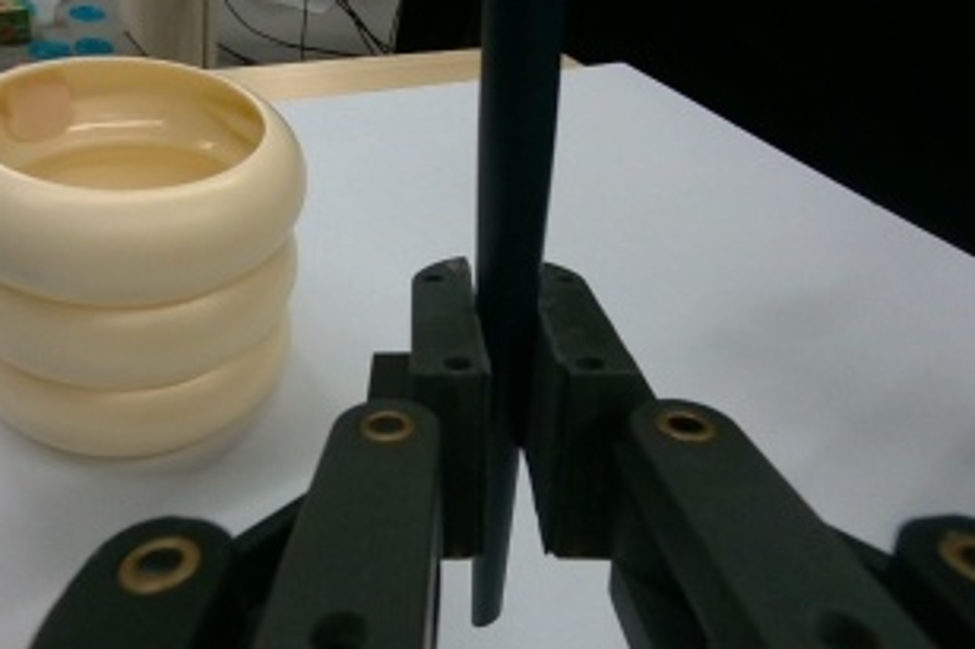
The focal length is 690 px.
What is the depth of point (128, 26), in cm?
198.0
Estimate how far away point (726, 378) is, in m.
0.316
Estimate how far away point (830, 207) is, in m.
0.484
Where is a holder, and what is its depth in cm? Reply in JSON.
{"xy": [112, 254], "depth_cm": 16.5}
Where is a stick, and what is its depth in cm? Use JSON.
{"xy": [520, 125], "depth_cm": 7.8}
